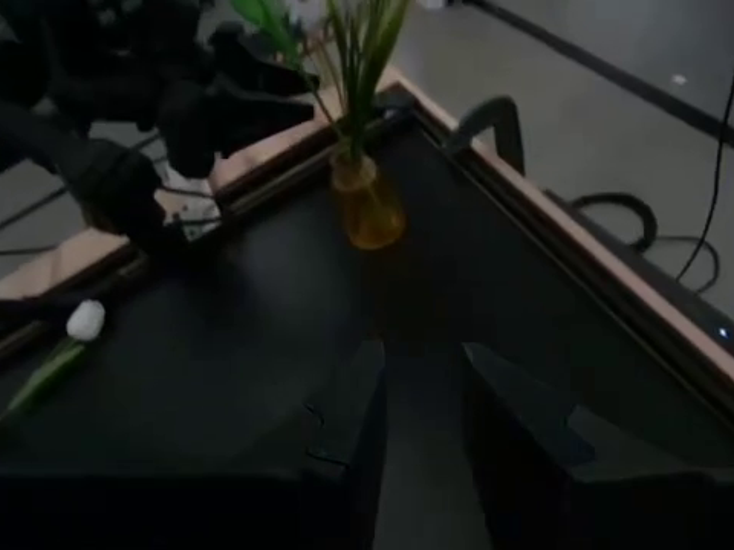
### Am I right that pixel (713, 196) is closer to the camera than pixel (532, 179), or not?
yes

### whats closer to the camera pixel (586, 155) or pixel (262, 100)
I'd say pixel (262, 100).

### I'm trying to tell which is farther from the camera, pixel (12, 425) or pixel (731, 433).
Pixel (12, 425).

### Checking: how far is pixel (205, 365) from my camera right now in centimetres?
The depth is 53.1 cm.

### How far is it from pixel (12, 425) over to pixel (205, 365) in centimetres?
About 24.3 cm, straight-line.

